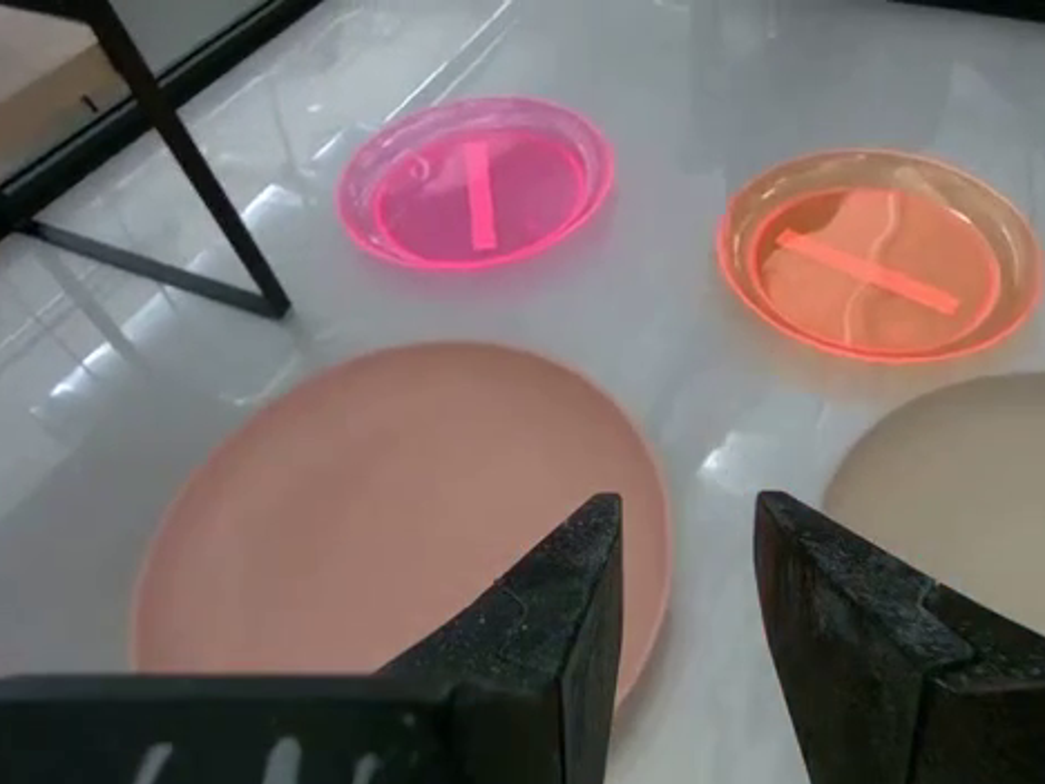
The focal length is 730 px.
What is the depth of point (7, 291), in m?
0.389
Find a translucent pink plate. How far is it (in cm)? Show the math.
Position in the image: (476, 179)
Opposite edges: (340, 184), (610, 184)
Span in pixels = 610 - 340 = 270 px
Real span: about 15.9 cm
Distance from the camera = focal length * real span / span in pixels = 730 * 15.9 / 270 = 43.0 cm
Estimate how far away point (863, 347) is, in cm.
33.7
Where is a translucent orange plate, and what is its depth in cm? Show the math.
Position in the image: (878, 255)
Opposite edges: (717, 240), (1041, 272)
Span in pixels = sqrt((1041 - 717)^2 + (272 - 240)^2) = 326 px
Real span: about 15.9 cm
Distance from the camera = focal length * real span / span in pixels = 730 * 15.9 / 326 = 35.6 cm
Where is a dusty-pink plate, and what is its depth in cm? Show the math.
Position in the image: (398, 479)
Opposite edges: (178, 500), (668, 528)
Span in pixels = sqrt((668 - 178)^2 + (528 - 500)^2) = 491 px
Real span: about 18.9 cm
Distance from the camera = focal length * real span / span in pixels = 730 * 18.9 / 491 = 28.1 cm
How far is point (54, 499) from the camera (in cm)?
30.9
